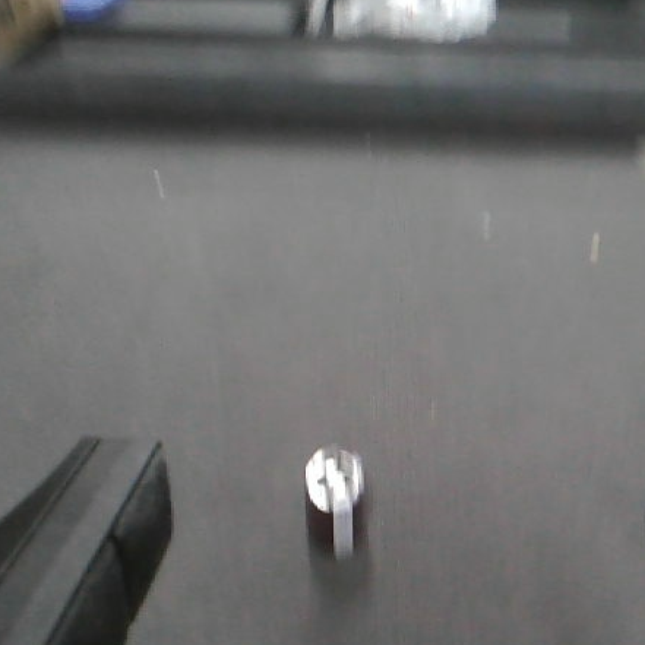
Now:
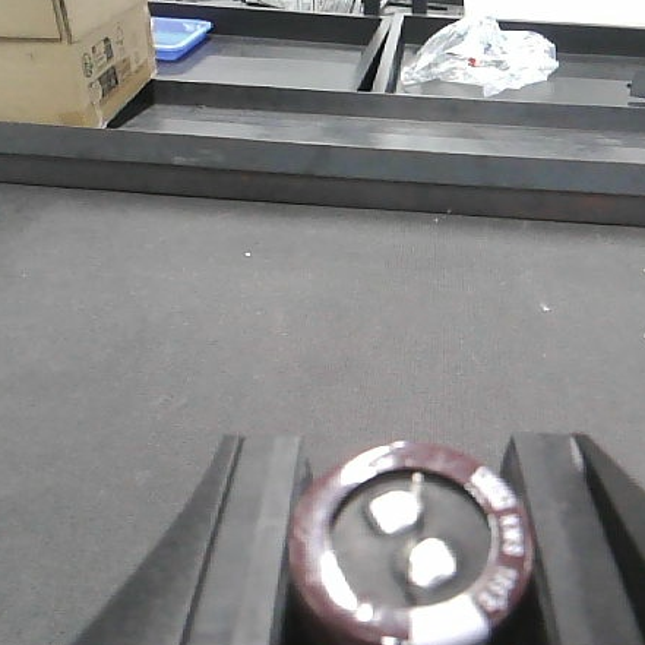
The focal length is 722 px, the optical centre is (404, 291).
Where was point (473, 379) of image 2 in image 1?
[408, 294]
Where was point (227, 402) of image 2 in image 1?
[131, 327]
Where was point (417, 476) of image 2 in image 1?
moved
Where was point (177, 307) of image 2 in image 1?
[78, 236]
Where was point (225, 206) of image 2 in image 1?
[137, 140]
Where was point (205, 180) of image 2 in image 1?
[113, 112]
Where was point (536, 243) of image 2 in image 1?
[475, 167]
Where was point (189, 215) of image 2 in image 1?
[96, 149]
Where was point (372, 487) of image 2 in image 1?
moved
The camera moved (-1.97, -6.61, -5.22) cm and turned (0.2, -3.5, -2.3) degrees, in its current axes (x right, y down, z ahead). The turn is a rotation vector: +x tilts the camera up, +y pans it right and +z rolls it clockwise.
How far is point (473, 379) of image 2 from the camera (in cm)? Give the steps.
Match in image 1: (408, 294)
Lens distortion: small
Corrected for the turn = (408, 294) rotated by (-0.2, 3.5, 2.3) degrees = (452, 298)
Shift in y = 298 − 379 = -81 px
Pixels from centre = 298 − 291 = 7 px
Depth = (focal length × move down − pixels from centre × move ahead) ÷ shift = (722 × (-6.61) − 7 × (-5.22)) ÷ (-81) = (-4772.42 − (-36.54)) ÷ (-81) = -4735.88 ÷ (-81) = 58.5 cm
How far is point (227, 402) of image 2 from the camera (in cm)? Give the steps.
Match in image 1: (131, 327)
Lens distortion: small
Corrected for the turn = (131, 327) rotated by (-0.2, 3.5, 2.3) degrees = (179, 319)
Shift in y = 319 − 402 = -83 px
Pixels from centre = 319 − 291 = 28 px
Depth = (focal length × move down − pixels from centre × move ahead) ÷ shift = (722 × (-6.61) − 28 × (-5.22)) ÷ (-83) = (-4772.42 − (-146.16)) ÷ (-83) = -4626.26 ÷ (-83) = 55.7 cm
